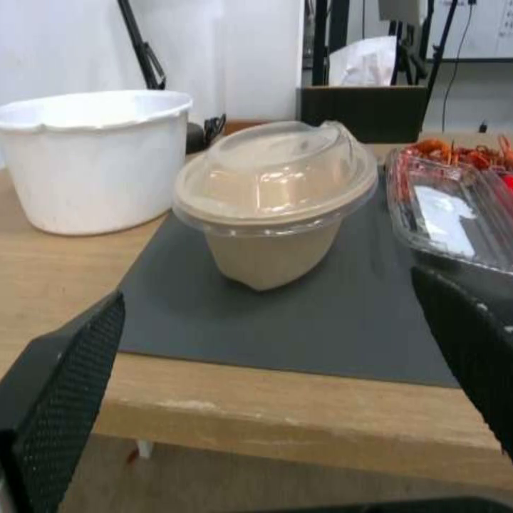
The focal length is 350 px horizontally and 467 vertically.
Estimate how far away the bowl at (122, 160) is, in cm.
36.2
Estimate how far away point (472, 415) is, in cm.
18.0
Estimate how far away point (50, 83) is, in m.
0.80
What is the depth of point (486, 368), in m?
0.08
